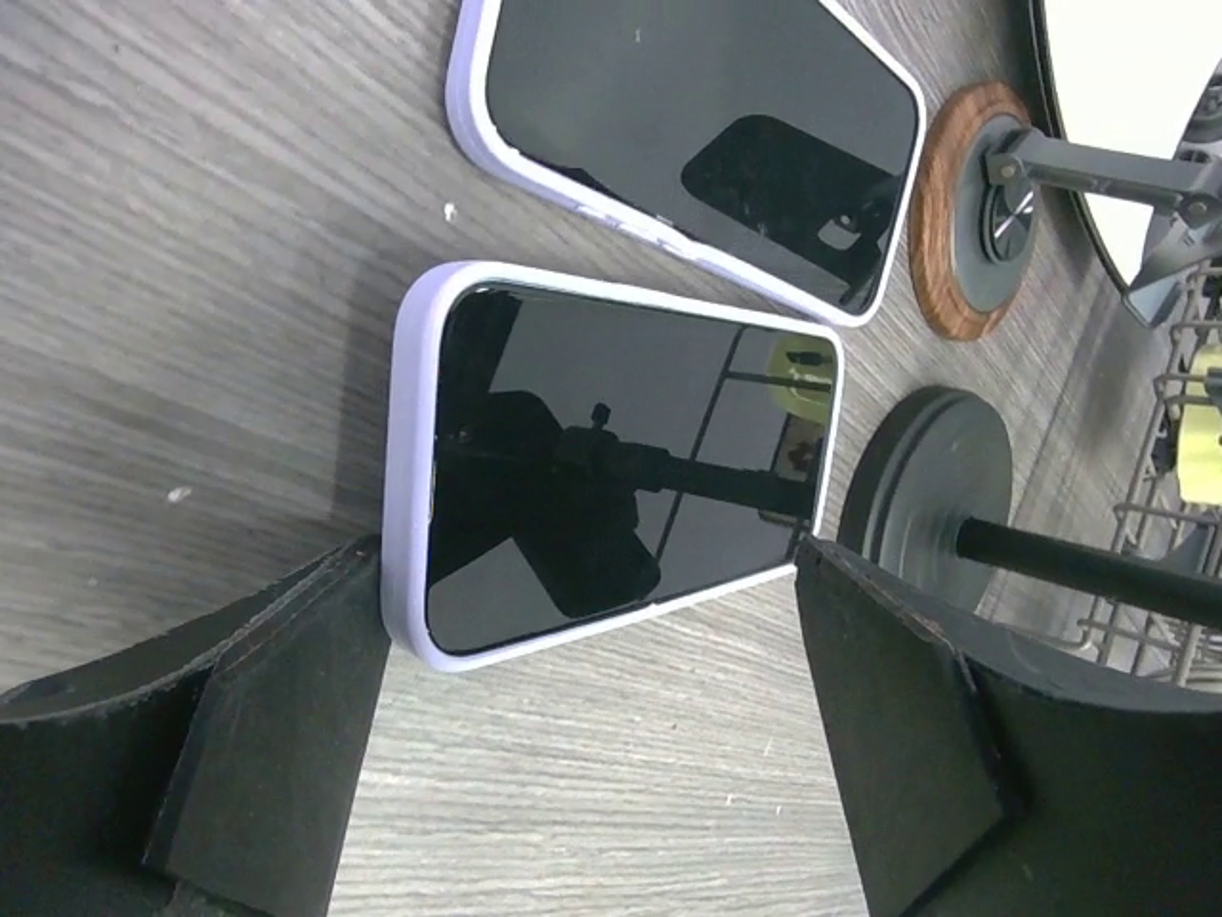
Suppose the photo is turned upside down. Does the phone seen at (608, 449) end up nearer the bottom than the wooden disc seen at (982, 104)?

no

Which sideways nudge to the phone is the risky one with the wooden disc nearby, left or right from the camera's view?

right

If motion from the wooden disc's position to the phone's position continued one more equal step, would it end up to the left or right of the phone?

left

First claim: the wooden disc is nearer the camera than the phone. Second claim: the phone is nearer the camera than the wooden disc. Which is true, the first claim or the second claim?

the second claim

